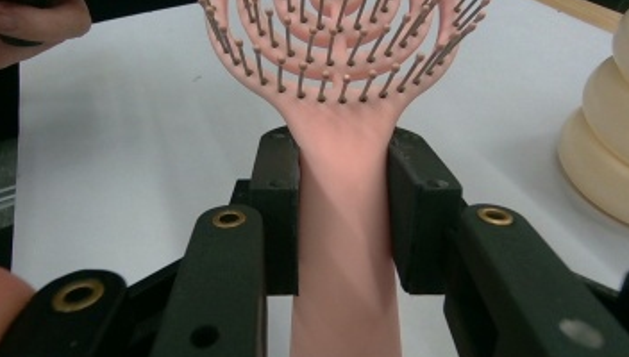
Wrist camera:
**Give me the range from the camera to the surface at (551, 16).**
38.8 centimeters.

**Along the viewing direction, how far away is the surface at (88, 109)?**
28.8 centimeters.

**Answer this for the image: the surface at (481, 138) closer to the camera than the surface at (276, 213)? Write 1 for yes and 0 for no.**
0

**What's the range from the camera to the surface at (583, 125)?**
21.7 centimeters.

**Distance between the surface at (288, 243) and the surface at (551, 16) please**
43.2 centimeters.

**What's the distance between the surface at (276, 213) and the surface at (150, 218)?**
16.3 centimeters.

